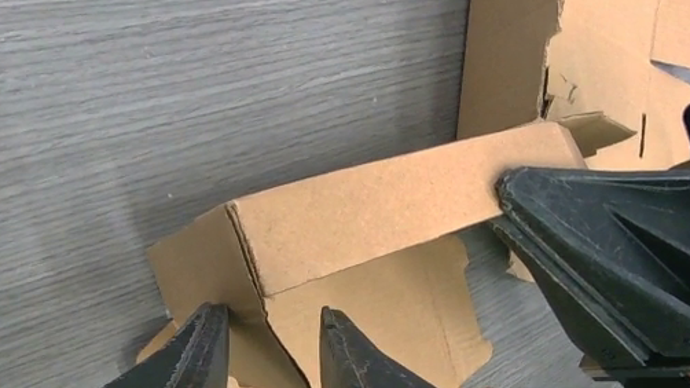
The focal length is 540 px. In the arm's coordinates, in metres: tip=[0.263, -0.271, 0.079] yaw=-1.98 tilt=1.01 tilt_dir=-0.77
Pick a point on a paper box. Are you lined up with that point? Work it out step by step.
Paper box: at (573, 15)
Going straight down, the gripper lands at: (273, 319)
Error right in the picture ≈ 0.219 m
Error up in the picture ≈ 0.158 m
Picture right, in the arm's axes = (cos(yaw), sin(yaw)) = (cos(-1.98), sin(-1.98)) = (-0.398, -0.917)
Picture up, in the arm's axes = (-sin(yaw), cos(yaw)) = (0.917, -0.398)
Move = error right · picture right + error up · picture up = 0.219 · (-0.398, -0.917) + 0.158 · (0.917, -0.398) = (0.058, -0.264) m
New position = tip + move = (0.263, -0.271) + (0.058, -0.264) = (0.321, -0.535) m
Distance to move = √(0.058² + (-0.264)²) = 0.270 m
Lined up (within 0.02 m)? 0.270 ≥ 0.02, so no
